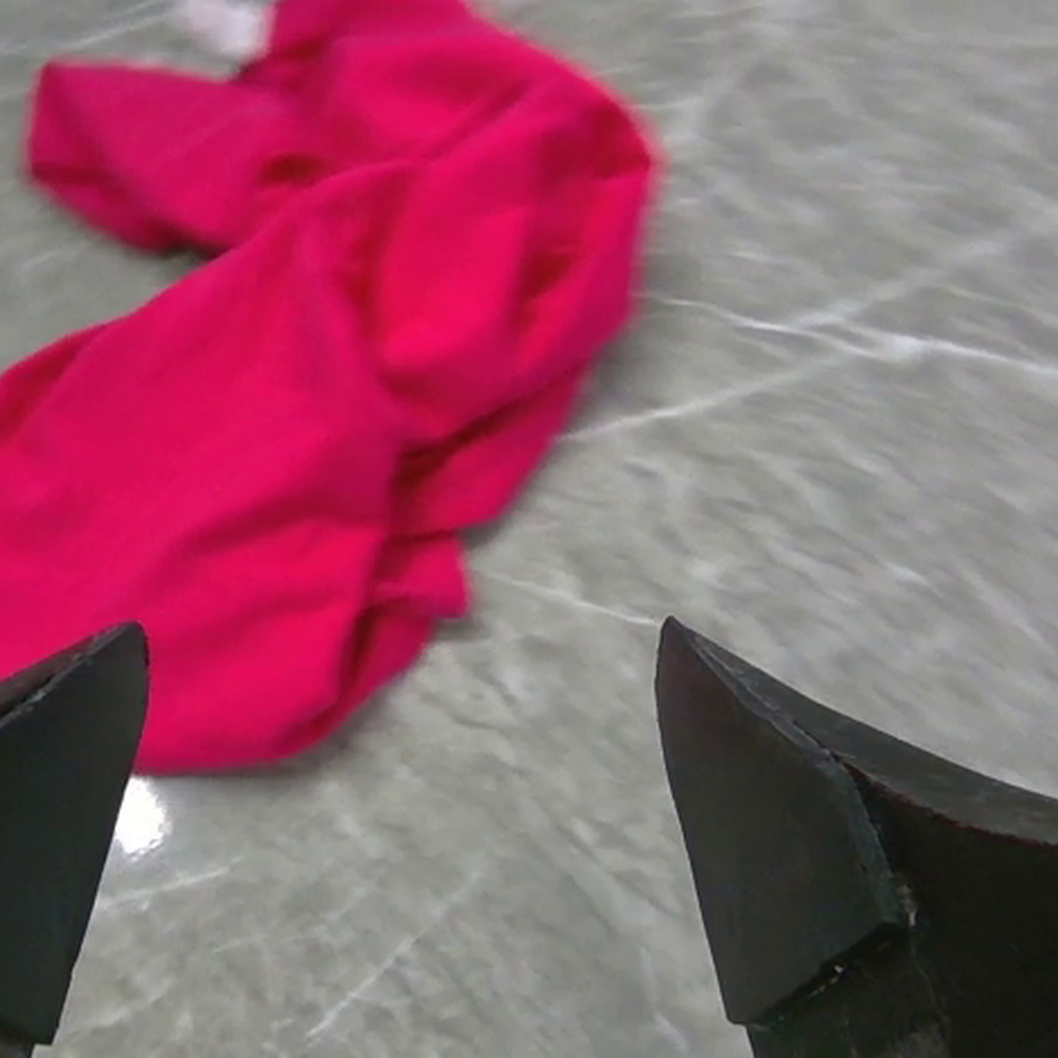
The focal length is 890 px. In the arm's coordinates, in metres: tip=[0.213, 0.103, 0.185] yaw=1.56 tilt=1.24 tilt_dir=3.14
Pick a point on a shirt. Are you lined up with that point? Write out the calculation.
Shirt: pixel (301, 384)
Where the gripper would land if it went straight down: (432, 767)
Error right in the picture ≈ -0.043 m
Error up in the picture ≈ 0.124 m
Picture right, in the arm's axes = (cos(yaw), sin(yaw)) = (cos(1.56), sin(1.56)) = (0.011, 1.000)
Picture up, in the arm's axes = (-sin(yaw), cos(yaw)) = (-1.000, 0.011)
Move = error right × picture right + error up × picture up = -0.043 × (0.011, 1.000) + 0.124 × (-1.000, 0.011) = (-0.124, -0.042) m
Target = tip + move = (0.213, 0.103) + (-0.124, -0.042) = (0.089, 0.061) m
Distance to move = √((-0.124)² + (-0.042)²) = 0.131 m
Lined up (within 0.02 m)? 0.131 ≥ 0.02, so no
